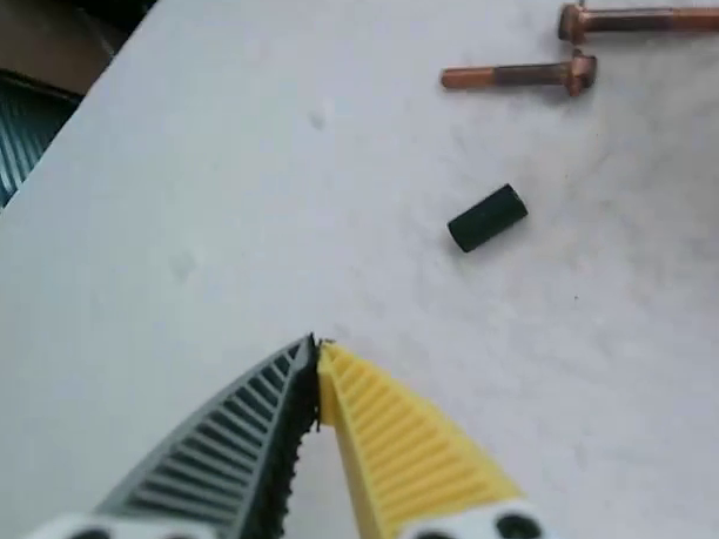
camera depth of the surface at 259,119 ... 367 millimeters
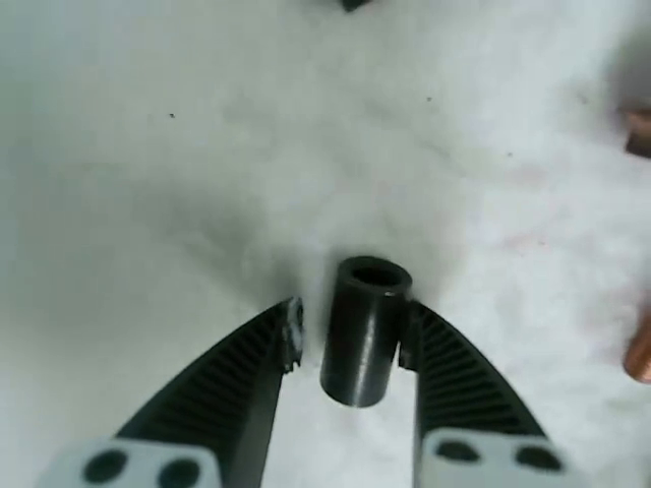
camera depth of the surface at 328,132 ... 118 millimeters
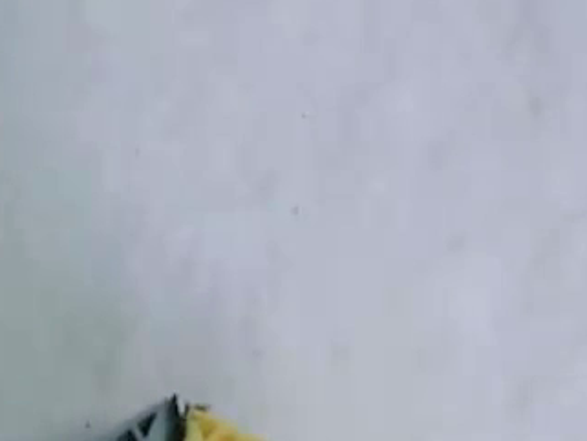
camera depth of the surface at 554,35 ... 148 millimeters
